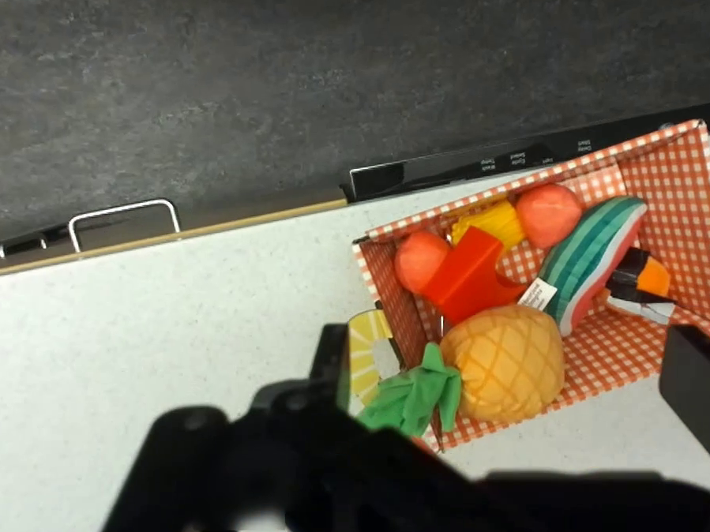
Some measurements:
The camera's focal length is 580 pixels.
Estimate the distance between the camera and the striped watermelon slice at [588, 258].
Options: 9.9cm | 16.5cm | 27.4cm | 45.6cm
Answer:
45.6cm
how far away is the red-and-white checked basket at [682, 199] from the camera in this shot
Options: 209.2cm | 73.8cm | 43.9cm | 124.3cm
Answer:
43.9cm
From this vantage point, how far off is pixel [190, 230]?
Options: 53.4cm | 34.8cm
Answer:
53.4cm
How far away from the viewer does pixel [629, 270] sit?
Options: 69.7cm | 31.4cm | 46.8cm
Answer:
46.8cm
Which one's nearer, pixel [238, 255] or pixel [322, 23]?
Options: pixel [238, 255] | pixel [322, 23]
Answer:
pixel [238, 255]
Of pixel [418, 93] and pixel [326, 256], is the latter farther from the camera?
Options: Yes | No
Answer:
No
